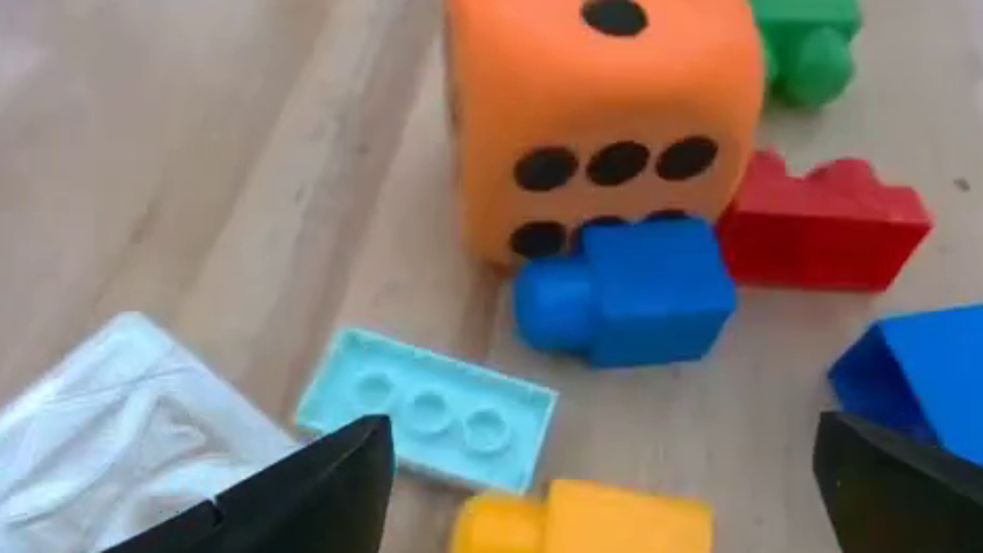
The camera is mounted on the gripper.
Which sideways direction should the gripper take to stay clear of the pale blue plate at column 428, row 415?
Right
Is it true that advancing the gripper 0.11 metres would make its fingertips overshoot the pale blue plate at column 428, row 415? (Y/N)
Y
